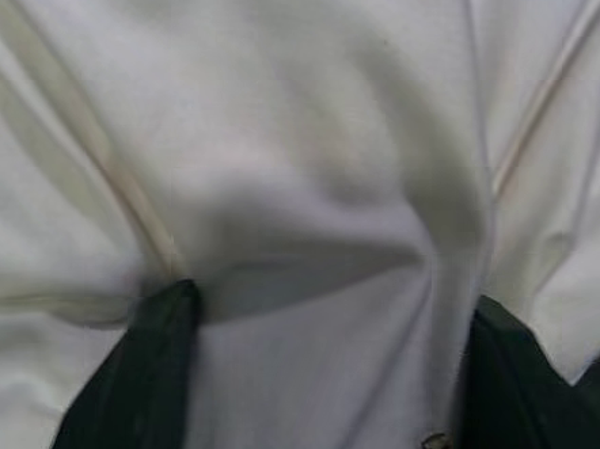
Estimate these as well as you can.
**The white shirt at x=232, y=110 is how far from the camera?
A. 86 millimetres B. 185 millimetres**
A

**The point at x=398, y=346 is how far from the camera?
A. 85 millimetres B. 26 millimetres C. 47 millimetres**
A

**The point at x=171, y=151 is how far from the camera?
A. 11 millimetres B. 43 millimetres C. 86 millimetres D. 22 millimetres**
C

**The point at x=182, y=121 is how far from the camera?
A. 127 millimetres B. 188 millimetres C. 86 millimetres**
C

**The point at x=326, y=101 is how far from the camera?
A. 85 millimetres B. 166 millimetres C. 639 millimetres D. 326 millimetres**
A

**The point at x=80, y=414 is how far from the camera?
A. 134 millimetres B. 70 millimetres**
B

